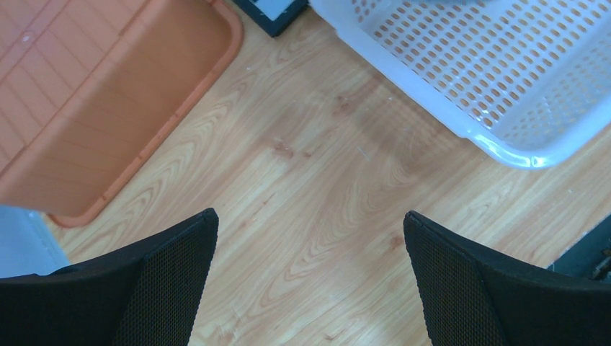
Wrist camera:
Prompt: How far away does pixel (127,222) sit from the point where this was shot? In millimetres, please.
Response: 412 millimeters

Prompt: Please tell me the depth of pixel (64,26) as seen from the camera. In millimetres, please.
Response: 338 millimeters

Prompt: Does pixel (61,316) lie farther from the camera than pixel (460,143)?
Response: Nope

Prompt: distance pixel (64,26) and pixel (61,316)
In millimetres, please.
Response: 406 millimeters

Prompt: distance from camera to pixel (442,251)? In millimetres, please.
Response: 106 millimeters

Prompt: What's the additional depth of pixel (243,131) compared with pixel (497,94)? In millimetres, please.
Response: 58 millimeters

Prompt: Pixel (442,251) from pixel (460,143), distance? In millimetres, please.
Response: 267 millimeters

